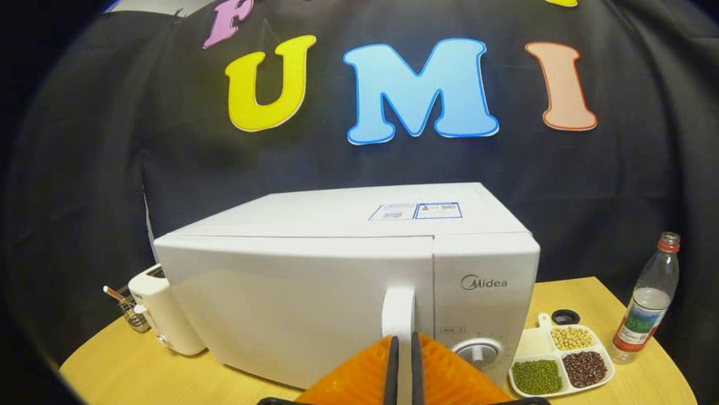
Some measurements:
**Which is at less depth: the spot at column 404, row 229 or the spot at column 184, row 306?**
the spot at column 404, row 229

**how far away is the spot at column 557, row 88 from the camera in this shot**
46.9 cm

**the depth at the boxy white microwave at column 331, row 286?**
18.0 cm

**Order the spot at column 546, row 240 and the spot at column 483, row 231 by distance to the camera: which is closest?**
the spot at column 483, row 231

